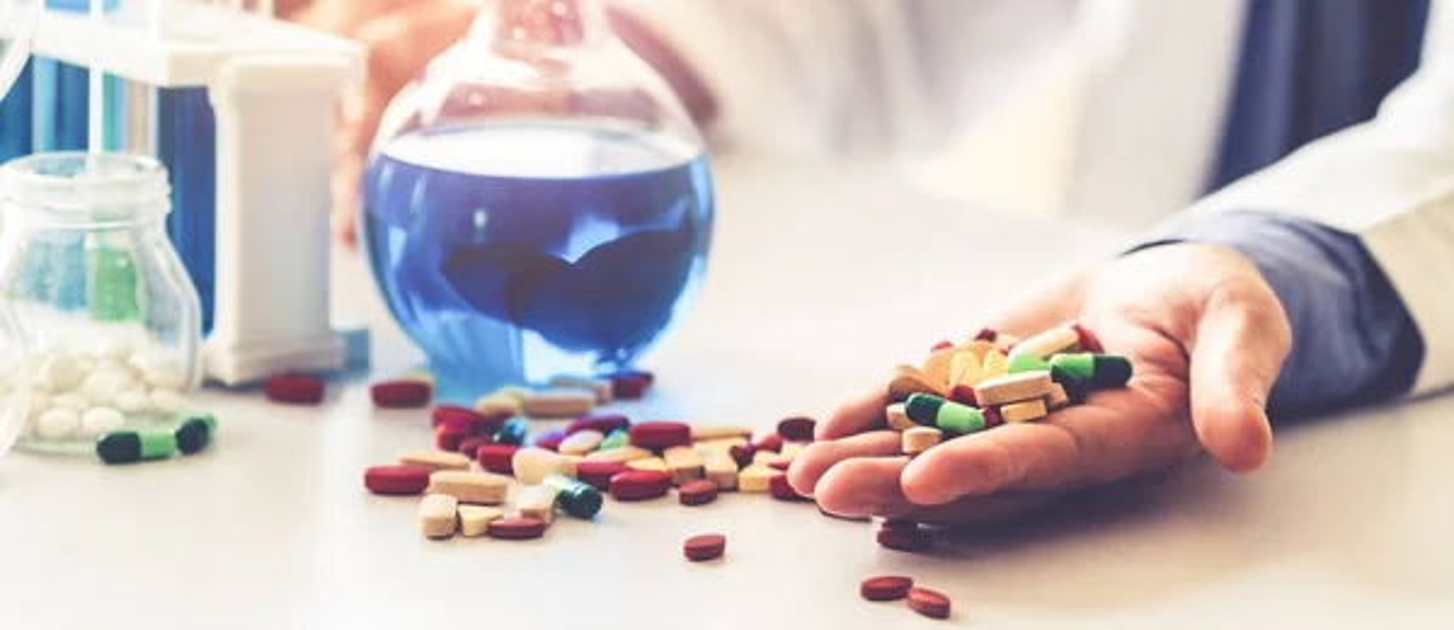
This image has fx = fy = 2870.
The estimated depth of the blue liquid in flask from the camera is 107 centimeters.
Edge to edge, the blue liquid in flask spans 13 centimeters.
